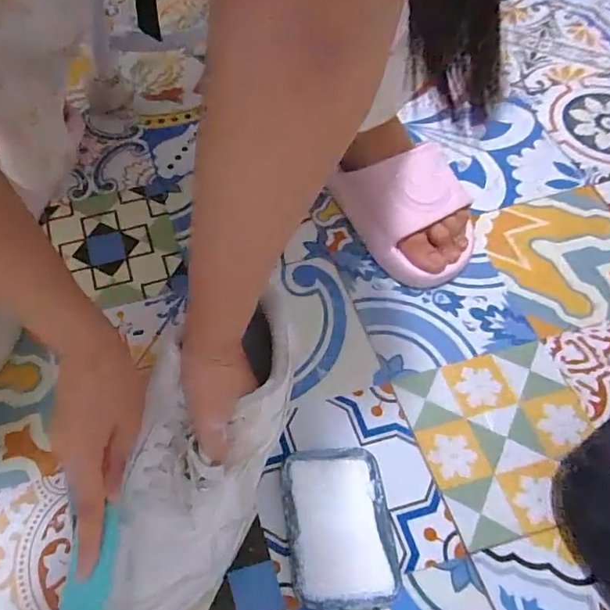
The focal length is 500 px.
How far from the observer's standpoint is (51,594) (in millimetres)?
347

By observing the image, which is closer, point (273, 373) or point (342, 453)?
point (273, 373)

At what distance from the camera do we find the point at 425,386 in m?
0.482

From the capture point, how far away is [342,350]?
49.1 centimetres

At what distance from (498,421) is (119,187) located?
454 millimetres

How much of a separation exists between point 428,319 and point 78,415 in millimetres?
343

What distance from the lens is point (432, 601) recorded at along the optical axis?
393 millimetres

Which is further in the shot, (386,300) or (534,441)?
(386,300)

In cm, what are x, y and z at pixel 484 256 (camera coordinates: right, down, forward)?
(17.5, -4.6, 56.4)

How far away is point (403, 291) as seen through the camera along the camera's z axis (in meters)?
0.534

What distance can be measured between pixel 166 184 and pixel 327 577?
43.0 cm

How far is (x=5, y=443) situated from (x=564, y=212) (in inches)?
24.01

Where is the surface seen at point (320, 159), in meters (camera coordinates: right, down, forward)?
(0.005, -0.072, 0.264)

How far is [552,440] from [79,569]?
1.297 feet

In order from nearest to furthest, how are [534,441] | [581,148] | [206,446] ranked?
[206,446] → [534,441] → [581,148]

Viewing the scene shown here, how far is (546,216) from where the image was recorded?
603mm

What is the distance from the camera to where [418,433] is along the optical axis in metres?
0.460

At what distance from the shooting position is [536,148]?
2.123ft

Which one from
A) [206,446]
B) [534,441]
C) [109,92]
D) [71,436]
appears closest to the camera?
[71,436]

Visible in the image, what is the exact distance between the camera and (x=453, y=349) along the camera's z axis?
1.666 feet

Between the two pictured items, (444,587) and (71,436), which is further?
(444,587)

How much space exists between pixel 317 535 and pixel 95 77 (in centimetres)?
52.9

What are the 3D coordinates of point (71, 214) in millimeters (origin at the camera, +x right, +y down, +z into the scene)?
(-260, -100, 523)
